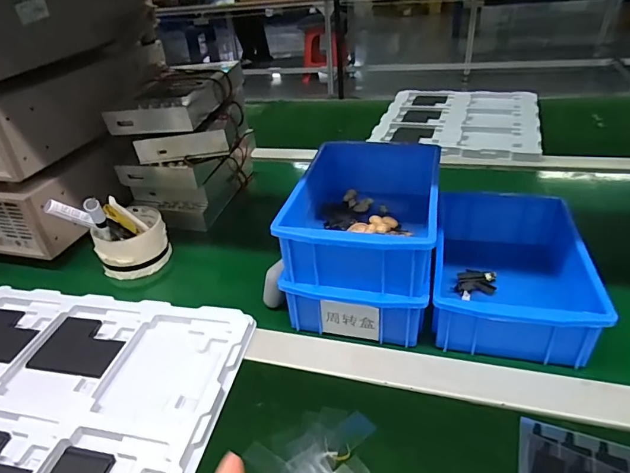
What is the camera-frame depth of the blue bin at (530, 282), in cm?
43.6
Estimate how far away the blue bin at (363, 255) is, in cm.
44.2
